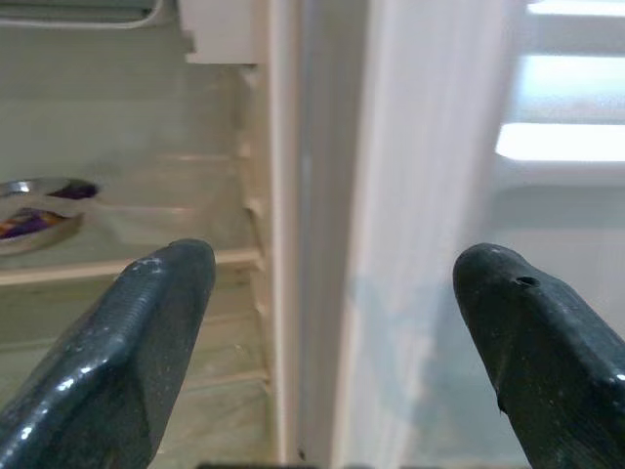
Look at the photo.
From the viewpoint of this shot, is the surface at [108, 217] under 30 in away?
Answer: yes
6 in: is the surface at [133, 453] farther than that from the camera?
Answer: no
Estimate the camera's range to the surface at [248, 352]. (in inches)
Answer: 21.2 in
how far away is the surface at [465, 306] from the camera in this shot
(in inches)
Answer: 3.9 in
How much distance separates the camera from the surface at [608, 340], in inches?
Answer: 2.4 in
what depth is the surface at [514, 386] at
(in inches)
Answer: 3.1 in
Tell me the distance from the viewpoint to the surface at [301, 261]. (in inches)
Answer: 11.5 in
